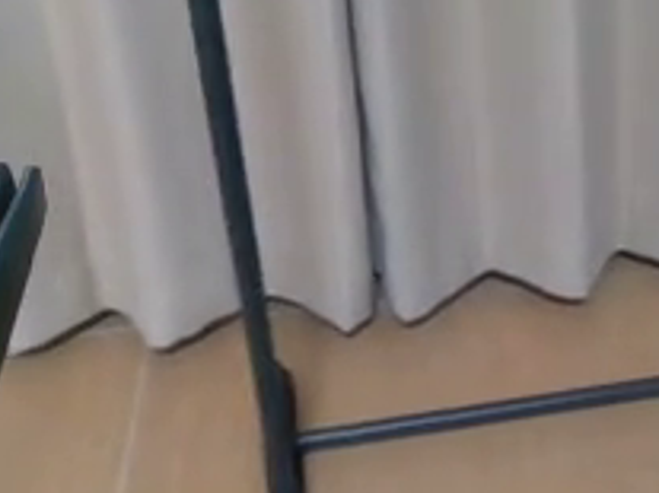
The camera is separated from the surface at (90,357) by 1.239 meters.
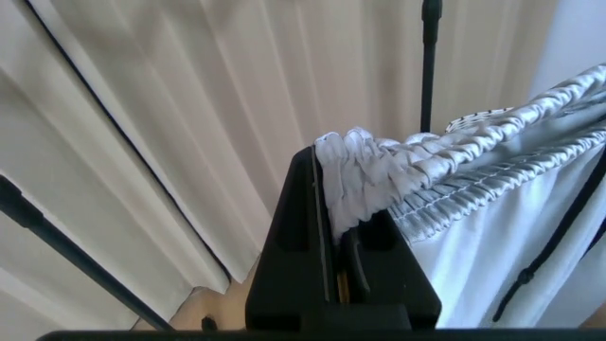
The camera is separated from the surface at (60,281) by 0.843 meters.
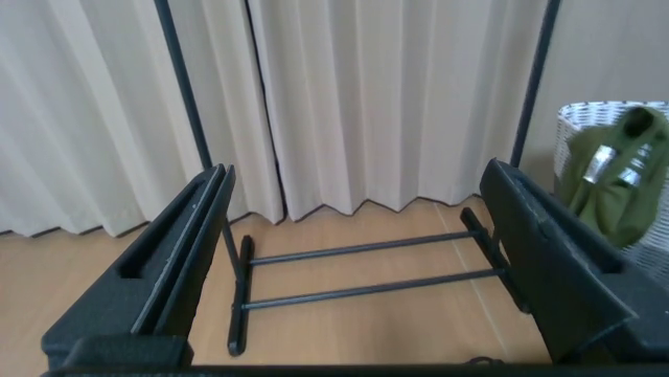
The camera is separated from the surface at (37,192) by 1.144 meters.
